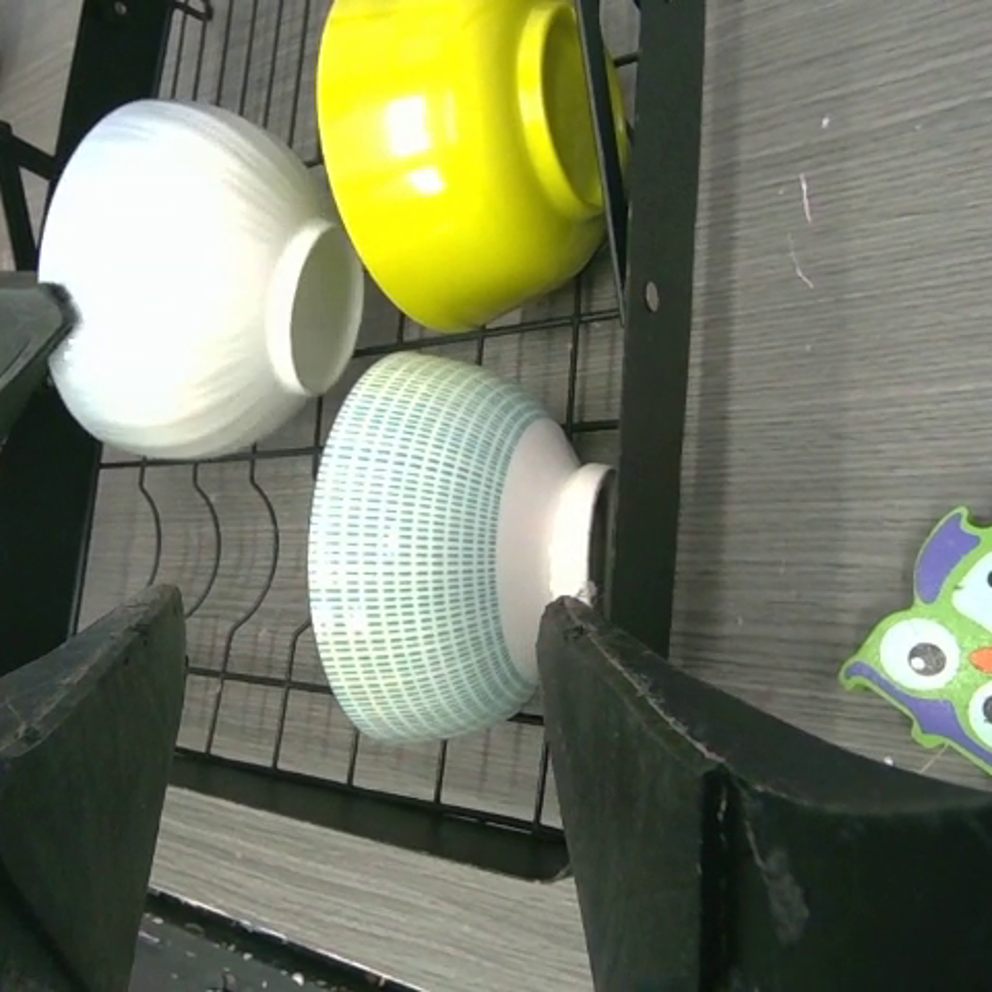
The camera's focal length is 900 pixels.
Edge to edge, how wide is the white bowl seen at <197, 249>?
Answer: About 0.099 metres.
